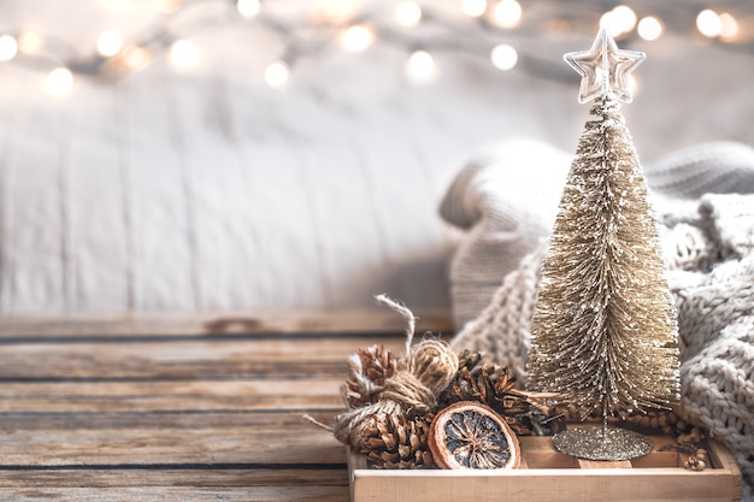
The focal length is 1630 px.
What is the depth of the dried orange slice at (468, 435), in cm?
107.2
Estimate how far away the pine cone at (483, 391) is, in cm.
111.4
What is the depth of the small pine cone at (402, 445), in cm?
107.3
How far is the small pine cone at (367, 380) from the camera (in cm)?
114.4
